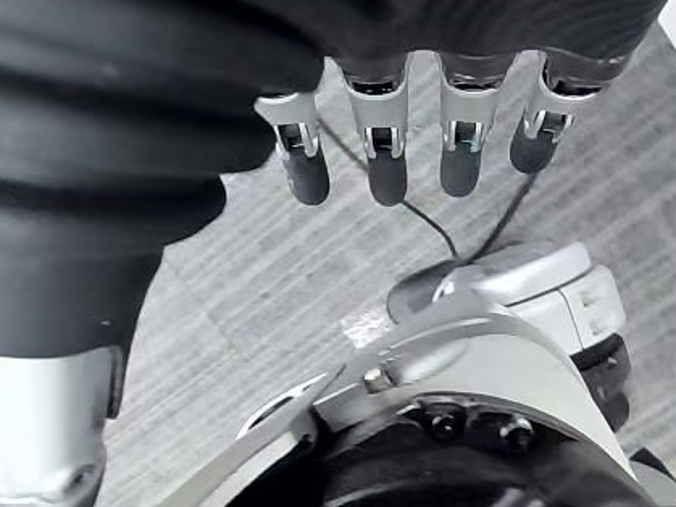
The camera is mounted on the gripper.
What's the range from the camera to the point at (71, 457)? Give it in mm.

About 109 mm.

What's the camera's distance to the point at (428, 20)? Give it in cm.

About 6.9 cm.

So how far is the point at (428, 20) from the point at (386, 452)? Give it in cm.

About 9.2 cm.

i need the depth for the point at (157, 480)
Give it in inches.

About 26.7 in.

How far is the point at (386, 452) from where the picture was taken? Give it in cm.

About 11.5 cm.

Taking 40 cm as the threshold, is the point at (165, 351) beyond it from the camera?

Yes.

